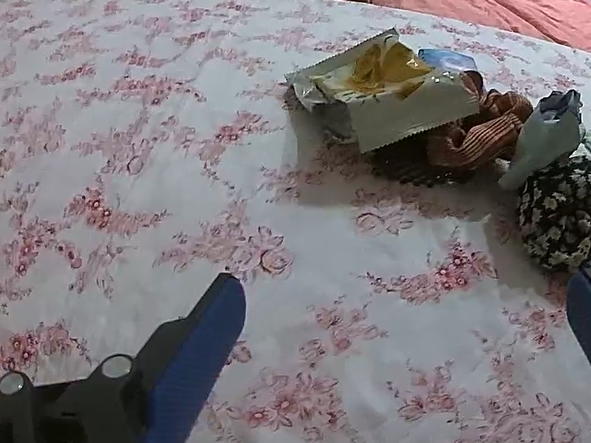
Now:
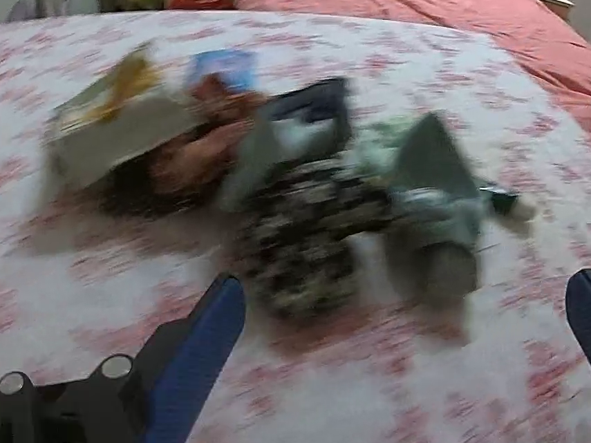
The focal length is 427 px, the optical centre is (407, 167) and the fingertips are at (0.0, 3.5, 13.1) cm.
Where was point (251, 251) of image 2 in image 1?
[533, 219]
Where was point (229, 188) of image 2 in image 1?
[513, 168]
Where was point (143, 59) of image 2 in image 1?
[403, 46]
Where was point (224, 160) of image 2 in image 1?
[502, 145]
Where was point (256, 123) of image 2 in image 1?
[526, 119]
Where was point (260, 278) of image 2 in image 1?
[538, 240]
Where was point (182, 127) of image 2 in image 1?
[463, 113]
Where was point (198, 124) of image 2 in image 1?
[474, 113]
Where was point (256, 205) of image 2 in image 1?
[541, 184]
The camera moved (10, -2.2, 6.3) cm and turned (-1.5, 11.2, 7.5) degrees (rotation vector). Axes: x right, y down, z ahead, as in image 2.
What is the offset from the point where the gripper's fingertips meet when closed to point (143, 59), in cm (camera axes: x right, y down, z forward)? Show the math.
In image 1: (403, 46)
Lens distortion: too large to triangulate
Estimated depth ≈ 23.8 cm
Right of the camera ≈ -17.6 cm
Down from the camera ≈ -7.2 cm
Offset = (right, down, depth) - fingertips = (-17.6, -7.2, 23.8) - (0.0, 3.5, 13.1) = (-17.6, -10.7, 10.7) cm
Would closing now pinch that exact spot? no
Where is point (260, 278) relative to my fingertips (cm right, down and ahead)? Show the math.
In image 1: (538, 240)
Lens distortion: too large to triangulate
Estimated depth ≈ 18.2 cm
Right of the camera ≈ -6.7 cm
Down from the camera ≈ 5.0 cm
Offset = (right, down, depth) - fingertips = (-6.7, 5.0, 18.2) - (0.0, 3.5, 13.1) = (-6.7, 1.5, 5.1) cm
Would closing now pinch that exact spot? no
